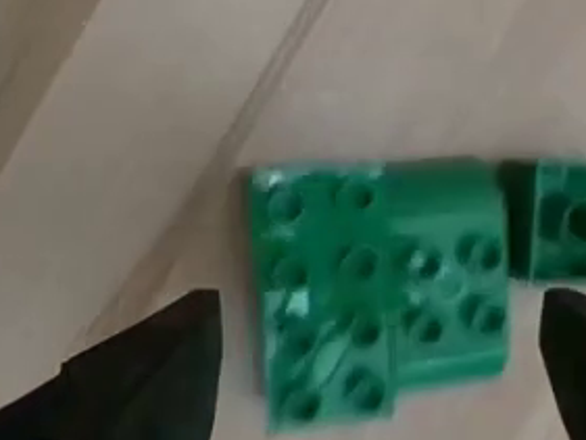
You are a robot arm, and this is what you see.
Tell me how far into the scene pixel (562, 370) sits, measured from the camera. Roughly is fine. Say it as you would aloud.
ten centimetres
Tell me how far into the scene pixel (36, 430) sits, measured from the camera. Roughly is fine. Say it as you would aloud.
six centimetres
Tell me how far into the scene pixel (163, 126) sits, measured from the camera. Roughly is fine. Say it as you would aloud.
seventeen centimetres
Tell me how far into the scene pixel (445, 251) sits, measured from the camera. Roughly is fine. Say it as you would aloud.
sixteen centimetres
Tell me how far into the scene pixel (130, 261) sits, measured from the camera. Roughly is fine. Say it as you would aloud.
seventeen centimetres
